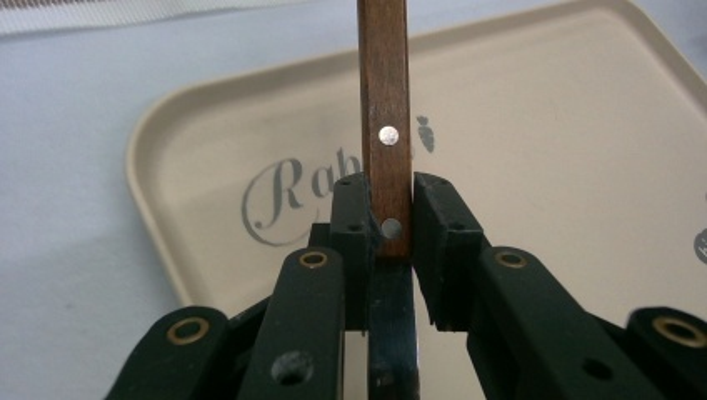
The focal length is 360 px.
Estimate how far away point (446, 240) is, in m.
0.08
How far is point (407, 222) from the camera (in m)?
0.10
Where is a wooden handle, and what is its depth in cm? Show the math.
Position in the image: (386, 74)
Edges: (361, 129), (408, 128)
Apparent size = sqrt((408 - 361)**2 + (129 - 128)**2) = 47 px
Actual size ~ 1.3 cm
Distance from the camera = focal length * actual size / apparent size = 360 * 1.3 / 47 = 10.0 cm
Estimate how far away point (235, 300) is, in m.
0.12
